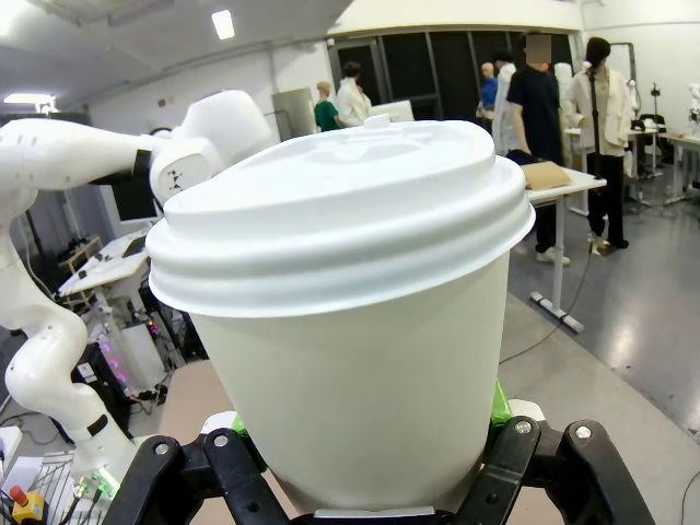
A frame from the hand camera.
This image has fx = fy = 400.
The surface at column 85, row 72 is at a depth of 3.54 m.
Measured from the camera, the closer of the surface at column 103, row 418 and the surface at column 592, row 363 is the surface at column 103, row 418.
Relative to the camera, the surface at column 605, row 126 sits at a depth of 2.20 m.
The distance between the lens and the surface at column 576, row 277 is 2.55 m.
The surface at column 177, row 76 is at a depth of 5.32 m.
